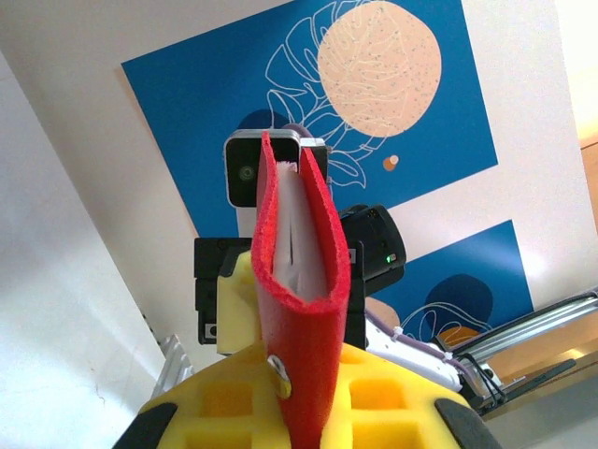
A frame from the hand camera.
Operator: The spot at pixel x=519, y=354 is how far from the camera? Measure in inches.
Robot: 34.8
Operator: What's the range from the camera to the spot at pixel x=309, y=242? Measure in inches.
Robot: 3.0
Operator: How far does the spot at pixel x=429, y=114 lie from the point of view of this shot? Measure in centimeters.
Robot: 71.8
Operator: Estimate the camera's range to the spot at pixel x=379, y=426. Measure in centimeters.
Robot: 5.7
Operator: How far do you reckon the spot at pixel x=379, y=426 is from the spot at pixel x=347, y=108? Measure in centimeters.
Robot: 68.6
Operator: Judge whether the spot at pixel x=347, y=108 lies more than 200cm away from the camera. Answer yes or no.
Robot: No
